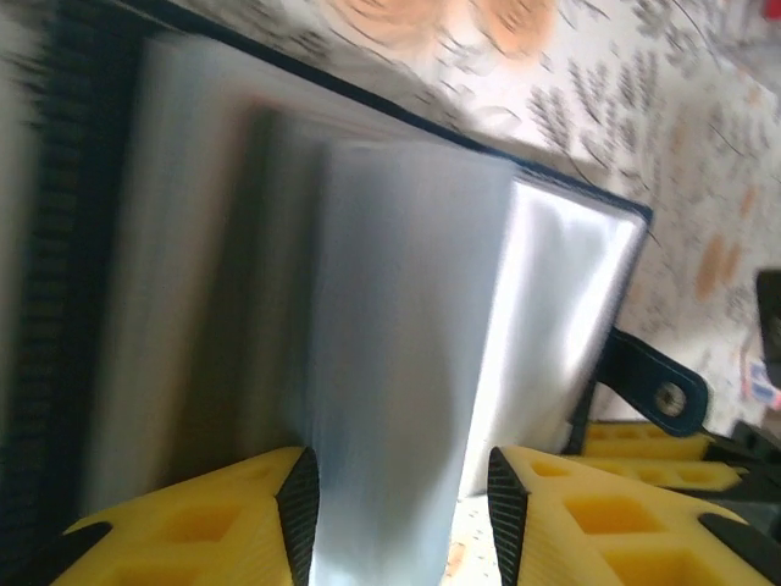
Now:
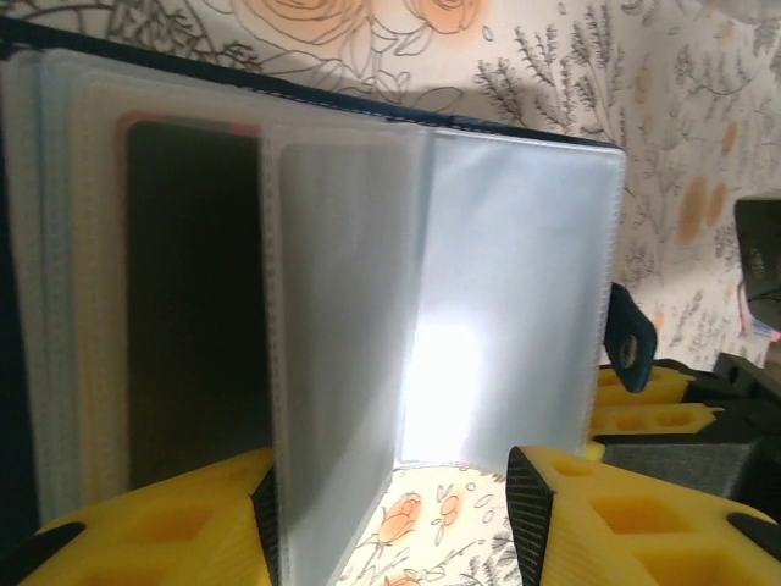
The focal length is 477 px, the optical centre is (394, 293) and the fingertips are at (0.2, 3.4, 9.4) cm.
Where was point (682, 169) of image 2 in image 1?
[705, 224]
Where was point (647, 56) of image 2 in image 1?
[684, 109]
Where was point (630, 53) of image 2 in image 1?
[670, 103]
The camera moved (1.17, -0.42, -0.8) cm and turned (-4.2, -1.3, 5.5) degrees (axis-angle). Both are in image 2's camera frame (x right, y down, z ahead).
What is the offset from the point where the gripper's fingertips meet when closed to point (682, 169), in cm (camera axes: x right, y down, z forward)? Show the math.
Same point in image 1: (705, 224)
Lens distortion: small
Without the rotation = (705, 224) rotated by (4.2, 1.3, -5.5) degrees = (716, 155)
Shift in x = 716 - 682 = 34 px
Pixels from centre = 716 - 394 = 322 px
Depth = (focal length * move right - pixels from centre * move ahead) / shift = (477 * 1.17 - 322 * (-0.8)) / 34 = (558.09 - (-257.6)) / 34 = 815.69 / 34 = 24.0 cm
Right of the camera: about 14.7 cm
Down from the camera: about -6.4 cm
Offset = (right, down, depth) - fingertips = (14.7, -6.4, 24.0) - (0.2, 3.4, 9.4) = (14.5, -9.8, 14.6) cm
Between the fingers? no
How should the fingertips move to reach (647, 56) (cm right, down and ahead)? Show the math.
Same point in image 1: (684, 109)
Lens distortion: small
Without the rotation = (684, 109) rotated by (4.2, 1.3, -5.5) degrees = (688, 35)
Shift in x = 688 - 647 = 41 px
Pixels from centre = 688 - 394 = 294 px
Depth = (focal length * move right - pixels from centre * move ahead) / shift = (477 * 1.17 - 294 * (-0.8)) / 41 = (558.09 - (-235.2)) / 41 = 793.29 / 41 = 19.3 cm
Right of the camera: about 10.4 cm
Down from the camera: about -9.7 cm
Offset = (right, down, depth) - fingertips = (10.4, -9.7, 19.3) - (0.2, 3.4, 9.4) = (10.2, -13.1, 9.9) cm
Between the fingers? no
